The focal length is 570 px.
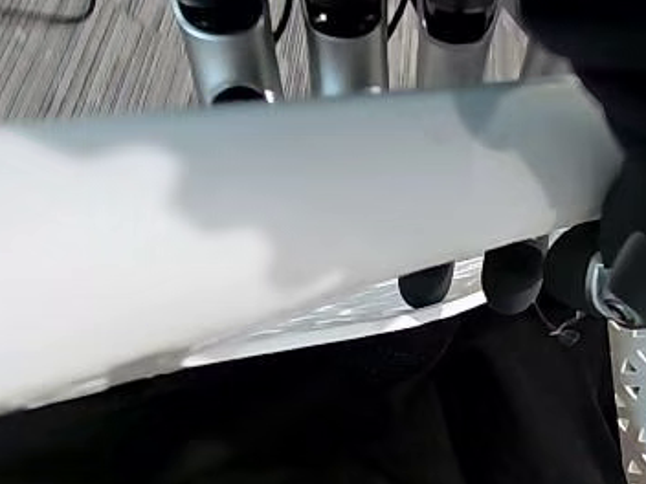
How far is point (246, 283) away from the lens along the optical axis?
0.086 meters

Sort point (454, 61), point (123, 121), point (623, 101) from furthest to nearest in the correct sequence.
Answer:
point (454, 61)
point (123, 121)
point (623, 101)

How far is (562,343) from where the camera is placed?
0.746 ft

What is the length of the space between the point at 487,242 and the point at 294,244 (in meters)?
0.038

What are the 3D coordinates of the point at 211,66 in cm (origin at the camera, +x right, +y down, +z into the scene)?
(-2.1, -3.4, 12.0)

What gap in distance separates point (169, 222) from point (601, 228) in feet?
0.257

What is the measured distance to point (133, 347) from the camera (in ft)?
0.280

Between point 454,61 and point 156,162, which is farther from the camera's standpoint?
point 454,61

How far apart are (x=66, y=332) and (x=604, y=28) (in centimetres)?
7.3

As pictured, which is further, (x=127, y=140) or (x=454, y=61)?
(x=454, y=61)

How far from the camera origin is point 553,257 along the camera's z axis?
0.123 metres

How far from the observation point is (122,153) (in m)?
0.079

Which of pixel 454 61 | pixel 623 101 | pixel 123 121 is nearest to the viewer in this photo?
pixel 623 101

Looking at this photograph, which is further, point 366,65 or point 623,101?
point 366,65

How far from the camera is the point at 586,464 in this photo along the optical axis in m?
0.205

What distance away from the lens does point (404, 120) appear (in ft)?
0.300

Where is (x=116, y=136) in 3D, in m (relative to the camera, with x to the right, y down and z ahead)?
(-0.026, -0.013, 0.080)

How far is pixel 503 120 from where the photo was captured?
97 millimetres

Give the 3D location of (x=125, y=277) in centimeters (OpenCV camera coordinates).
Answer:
(-2.5, 0.5, 7.9)

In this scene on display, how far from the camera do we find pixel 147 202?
3.08 inches
